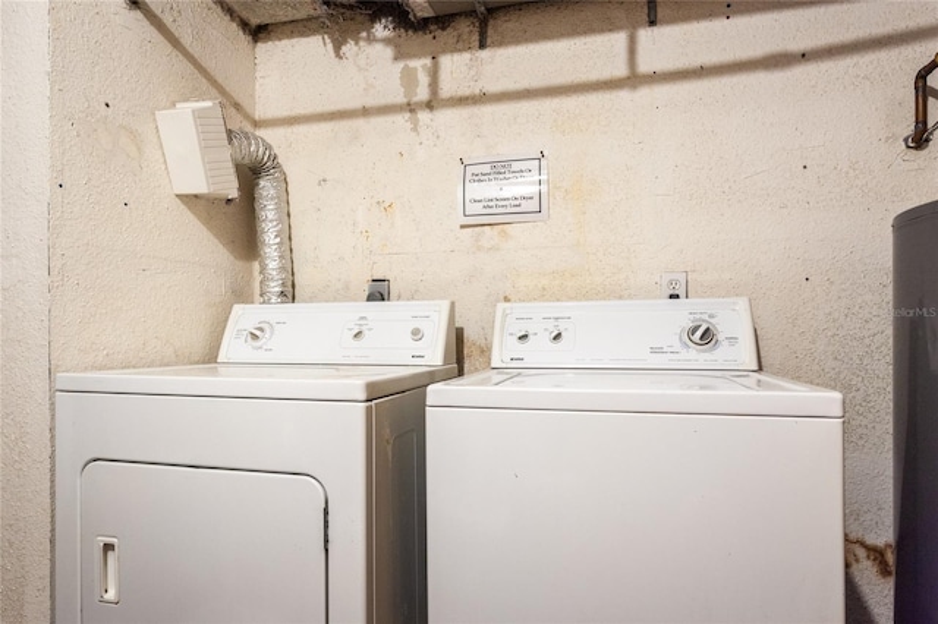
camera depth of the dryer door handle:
130 cm
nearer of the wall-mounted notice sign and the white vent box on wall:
the white vent box on wall
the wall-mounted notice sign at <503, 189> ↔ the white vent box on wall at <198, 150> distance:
81 cm
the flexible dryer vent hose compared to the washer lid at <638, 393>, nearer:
the washer lid
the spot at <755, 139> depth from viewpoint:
171 cm
